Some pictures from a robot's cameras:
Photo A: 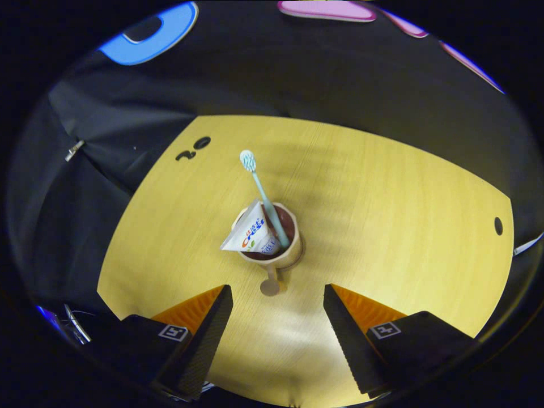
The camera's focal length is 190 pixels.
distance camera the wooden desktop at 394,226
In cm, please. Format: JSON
{"value_cm": 25.9}

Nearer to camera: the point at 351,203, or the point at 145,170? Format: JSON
{"value": "point at 351,203"}

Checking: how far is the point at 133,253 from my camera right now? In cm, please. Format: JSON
{"value_cm": 34.6}

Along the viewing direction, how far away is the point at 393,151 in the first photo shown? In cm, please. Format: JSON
{"value_cm": 33.0}

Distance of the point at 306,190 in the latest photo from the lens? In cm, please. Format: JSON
{"value_cm": 32.8}

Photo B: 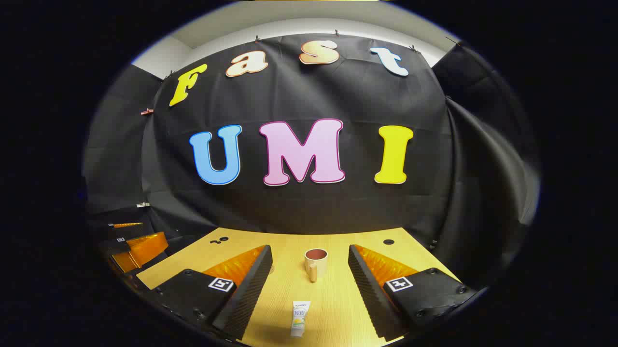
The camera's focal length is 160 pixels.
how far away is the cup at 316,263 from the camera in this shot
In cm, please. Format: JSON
{"value_cm": 39.8}

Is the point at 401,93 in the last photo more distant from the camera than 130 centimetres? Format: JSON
{"value": false}

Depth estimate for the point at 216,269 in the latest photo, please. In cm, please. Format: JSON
{"value_cm": 8.2}

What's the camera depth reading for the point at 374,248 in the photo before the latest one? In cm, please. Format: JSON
{"value_cm": 25.0}

